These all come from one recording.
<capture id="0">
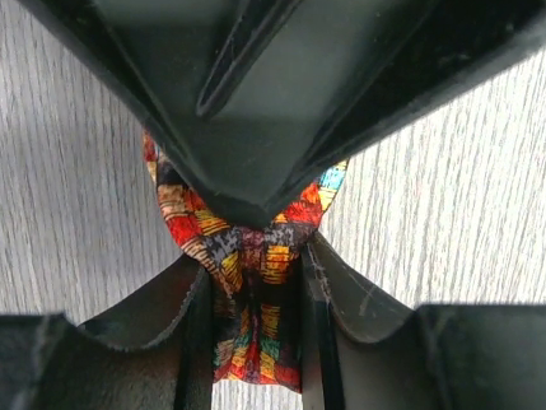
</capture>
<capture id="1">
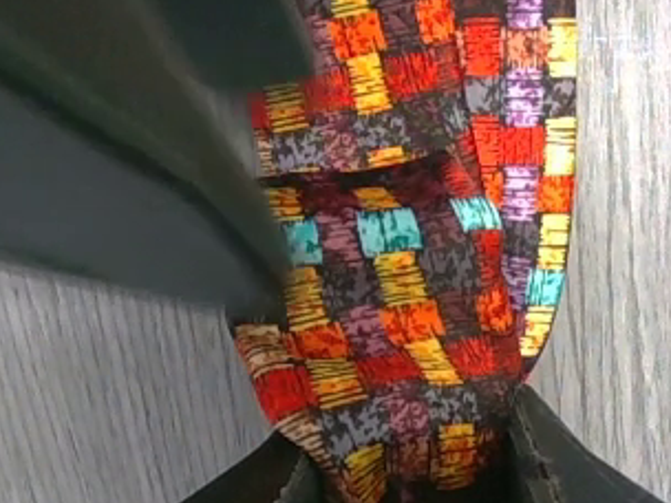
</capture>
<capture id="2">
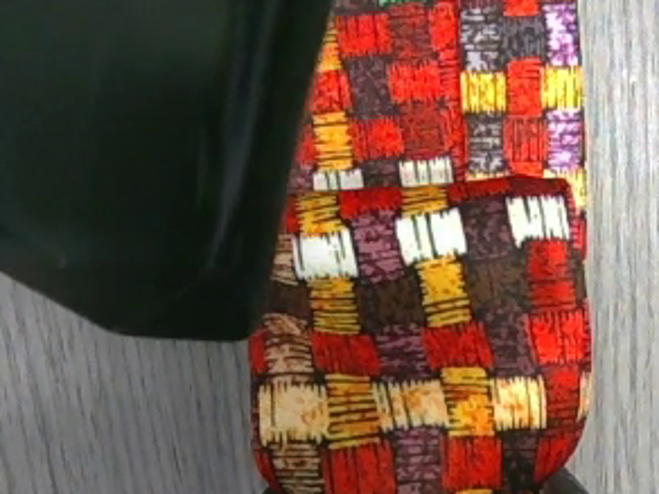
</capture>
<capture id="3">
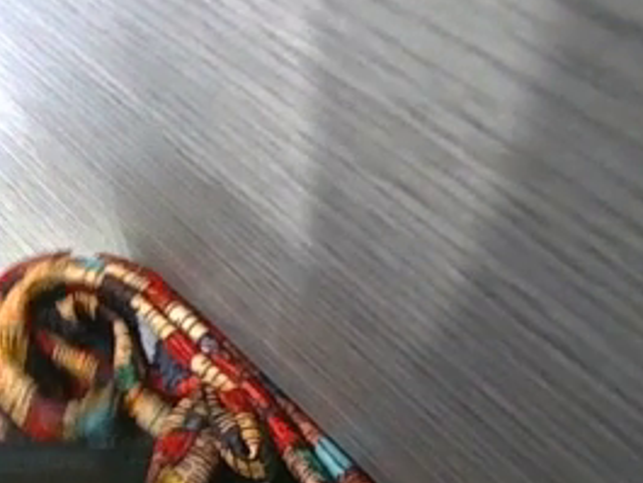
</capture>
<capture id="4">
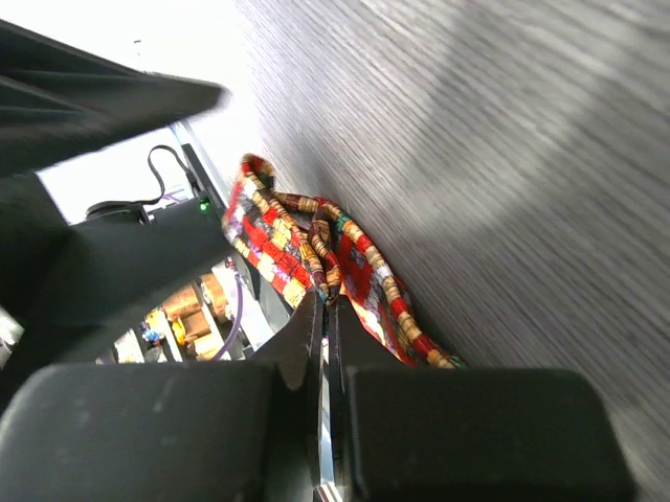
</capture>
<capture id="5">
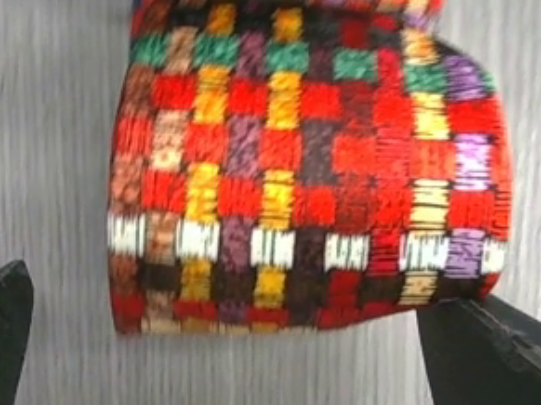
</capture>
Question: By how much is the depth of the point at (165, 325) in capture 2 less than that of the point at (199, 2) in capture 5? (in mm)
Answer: 61 millimeters

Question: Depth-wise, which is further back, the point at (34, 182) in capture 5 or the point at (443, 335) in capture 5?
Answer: the point at (34, 182) in capture 5

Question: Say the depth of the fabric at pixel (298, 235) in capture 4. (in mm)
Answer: roughly 143 millimeters

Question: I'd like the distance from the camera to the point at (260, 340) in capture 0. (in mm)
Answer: roughly 122 millimeters

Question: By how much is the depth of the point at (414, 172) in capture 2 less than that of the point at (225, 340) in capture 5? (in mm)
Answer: 55 millimeters

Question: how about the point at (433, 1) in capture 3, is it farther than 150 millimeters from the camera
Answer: no

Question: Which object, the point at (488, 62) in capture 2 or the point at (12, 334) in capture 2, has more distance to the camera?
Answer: the point at (12, 334) in capture 2

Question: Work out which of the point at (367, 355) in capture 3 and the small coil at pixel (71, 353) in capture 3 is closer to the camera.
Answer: the point at (367, 355) in capture 3

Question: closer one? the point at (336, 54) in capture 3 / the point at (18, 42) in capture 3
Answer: the point at (336, 54) in capture 3

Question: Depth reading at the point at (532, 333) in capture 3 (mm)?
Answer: roughly 75 millimeters

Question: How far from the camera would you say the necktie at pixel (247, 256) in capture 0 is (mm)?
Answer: roughly 113 millimeters

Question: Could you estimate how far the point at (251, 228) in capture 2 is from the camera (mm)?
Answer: roughly 64 millimeters

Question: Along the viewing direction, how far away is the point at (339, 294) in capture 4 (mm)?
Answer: roughly 136 millimeters

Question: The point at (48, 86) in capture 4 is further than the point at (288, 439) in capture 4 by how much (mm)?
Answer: roughly 65 millimeters

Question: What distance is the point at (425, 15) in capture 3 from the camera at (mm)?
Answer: roughly 65 millimeters

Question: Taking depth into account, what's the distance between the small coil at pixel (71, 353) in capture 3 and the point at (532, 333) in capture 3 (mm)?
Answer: roughly 91 millimeters

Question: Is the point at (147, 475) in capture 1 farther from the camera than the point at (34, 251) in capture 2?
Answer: yes

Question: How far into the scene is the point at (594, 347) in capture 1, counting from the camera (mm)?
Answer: roughly 144 millimeters

